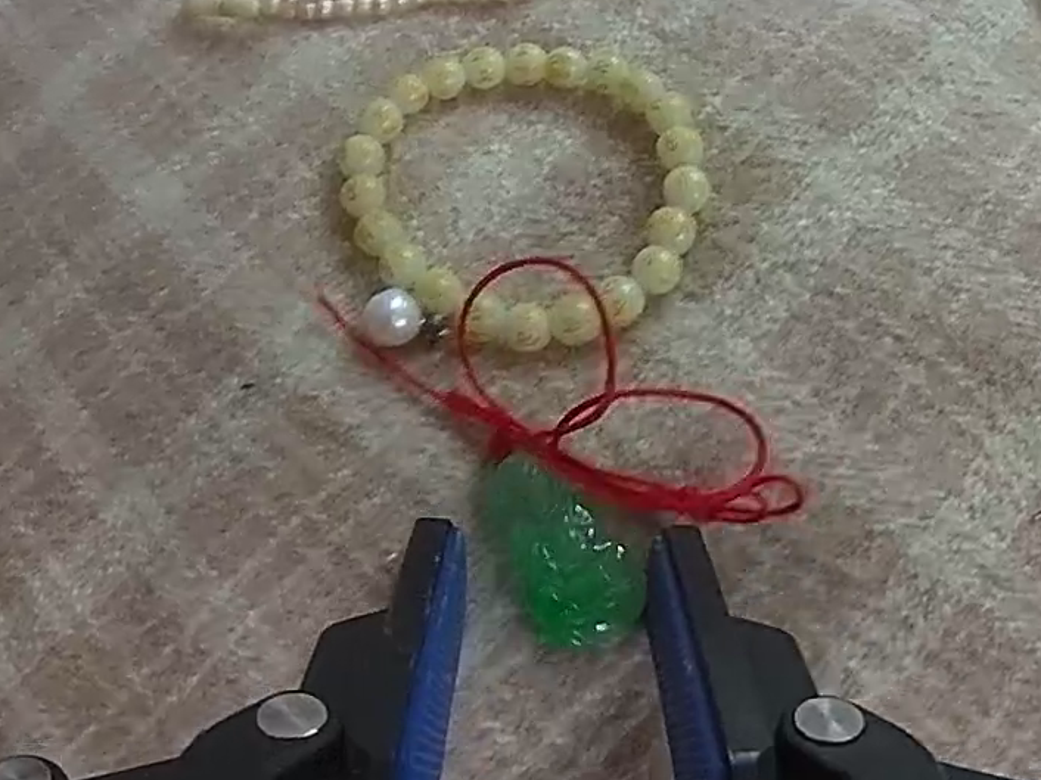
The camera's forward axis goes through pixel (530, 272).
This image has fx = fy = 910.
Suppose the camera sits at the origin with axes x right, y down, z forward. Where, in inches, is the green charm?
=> 0.2, 1.5, 4.6
